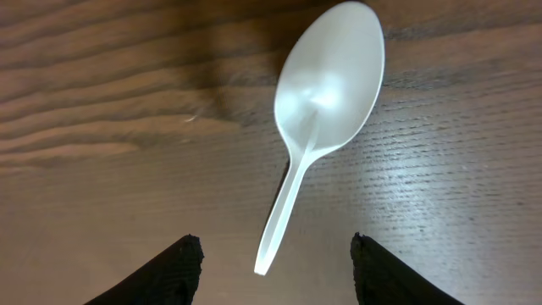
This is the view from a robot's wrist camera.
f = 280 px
Per the end effector's camera, does it need to go up or down to point at the white spoon seen at (330, 80)?
From the wrist cam's viewpoint, getting the tool on the white spoon seen at (330, 80) means going up.
Tell me whether the jaws would still fall short of the white spoon seen at (330, 80) once pushed 7 cm along their axis. True or false?
False.
Compute the lateral displacement of the white spoon seen at (330, 80) from the center of the fingertips. (Unit: cm) Round it.
To line the gripper up with the white spoon seen at (330, 80), it needs to move 2 cm to the right.
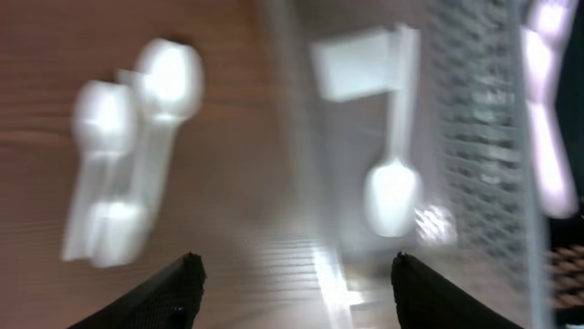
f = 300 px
Tell me whether the jaws would still fall short of the white spoon seen at (392, 181) once pushed 40 cm along their axis. True or false?
False.
Compute the lateral displacement of the white spoon seen at (392, 181) from the center of the fingertips. (Unit: cm) Round it.
To line the gripper up with the white spoon seen at (392, 181), it needs to move 9 cm to the right.
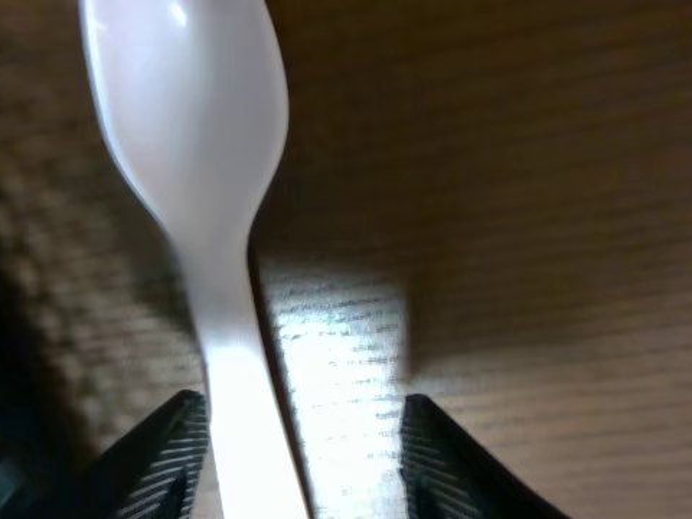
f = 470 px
Tell me whether the jaws would still fall short of the white spoon seen at (185, 65) once pushed 2.9 cm along their axis. True or false?
False.
Compute the lateral displacement of the white spoon seen at (185, 65) from the center of the fingertips. (Unit: cm) Round it.
To line the gripper up with the white spoon seen at (185, 65), it needs to move 2 cm to the left.
